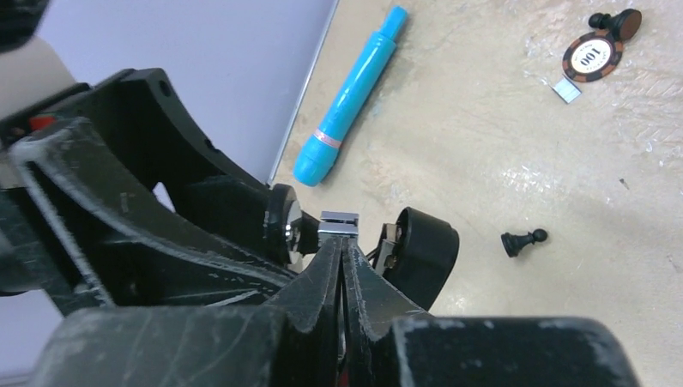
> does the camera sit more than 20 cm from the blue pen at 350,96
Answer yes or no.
yes
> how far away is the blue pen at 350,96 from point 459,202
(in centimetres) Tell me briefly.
Around 18.5 cm.
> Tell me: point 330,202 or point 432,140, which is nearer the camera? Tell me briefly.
Point 432,140, I think.
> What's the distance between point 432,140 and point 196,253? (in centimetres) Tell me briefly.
About 30.4 cm apart.
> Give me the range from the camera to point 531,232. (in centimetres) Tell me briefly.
Estimated at 30.2 cm.
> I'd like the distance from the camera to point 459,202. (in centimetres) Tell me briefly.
35.3 cm.
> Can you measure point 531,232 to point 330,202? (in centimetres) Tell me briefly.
Approximately 25.0 cm.
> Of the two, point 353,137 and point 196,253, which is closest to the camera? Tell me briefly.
Point 196,253 is in front.
